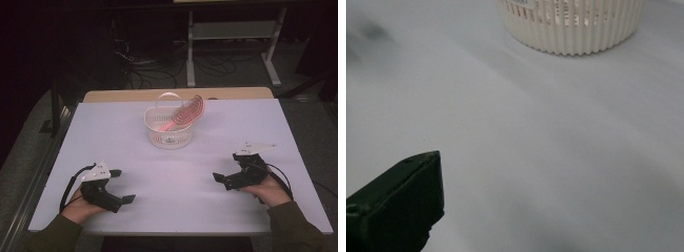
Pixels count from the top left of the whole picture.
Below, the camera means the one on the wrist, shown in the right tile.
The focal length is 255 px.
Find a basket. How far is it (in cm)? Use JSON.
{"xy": [572, 24], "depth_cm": 20.6}
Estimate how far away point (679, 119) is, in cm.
18.3
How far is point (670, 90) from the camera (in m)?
0.20
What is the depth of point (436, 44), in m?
0.28
